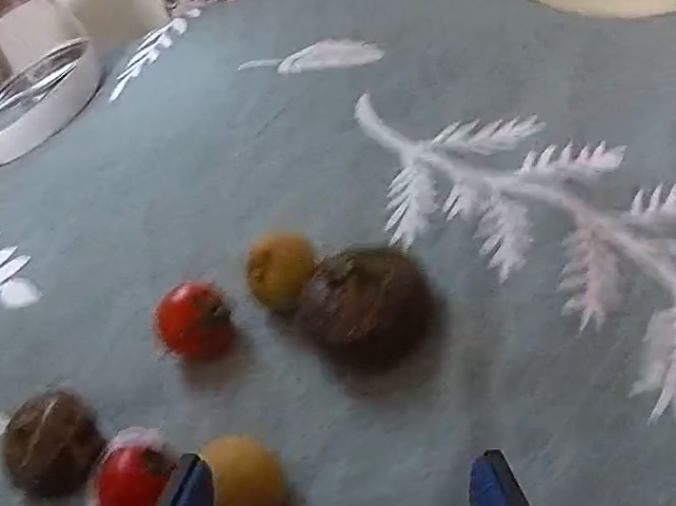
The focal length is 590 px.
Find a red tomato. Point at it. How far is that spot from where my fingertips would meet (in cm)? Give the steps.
Where the fingertips would meet: at (346, 476), depth ~ 12.9 cm
Red tomato: at (195, 324), depth ~ 18.8 cm
Ahead = object depth - fingertip depth = 18.8 - 12.9 = 5.9 cm
Right of the fingertips ~ -4.9 cm
Down from the fingertips ~ -3.3 cm
Total distance = sqrt(ahead**2 + right**2 + down**2) = sqrt(5.9**2 + (-4.9)**2 + (-3.3)**2) = 8.3 cm
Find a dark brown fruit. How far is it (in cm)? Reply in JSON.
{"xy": [52, 440], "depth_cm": 17.2}
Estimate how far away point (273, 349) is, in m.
0.194
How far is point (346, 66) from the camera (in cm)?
31.0
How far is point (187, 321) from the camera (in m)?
0.188
